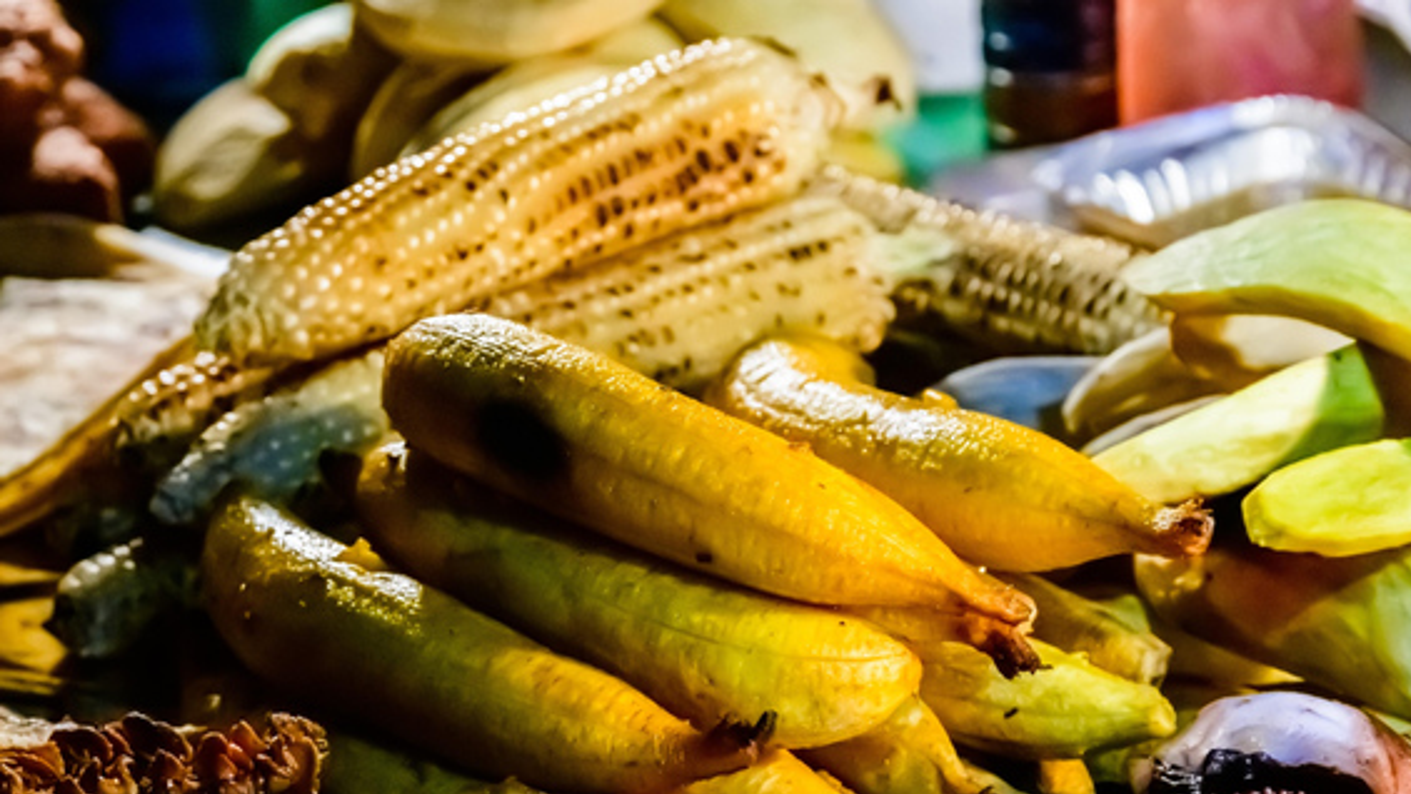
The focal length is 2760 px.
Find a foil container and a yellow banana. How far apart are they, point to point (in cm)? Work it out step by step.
Foil container: at (1239, 173), depth: about 94.5 cm
Yellow banana: at (670, 475), depth: about 53.9 cm
Gap across the image: about 19.8 cm
Depth gap = 94.5 - 53.9 = 40.6 cm
Distance = sqrt(gap across the image^2 + depth gap^2) = sqrt(19.8^2 + 40.6^2) = 45.2 cm
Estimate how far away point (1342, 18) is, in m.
1.042
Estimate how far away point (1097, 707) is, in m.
0.575
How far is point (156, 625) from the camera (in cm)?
65.3
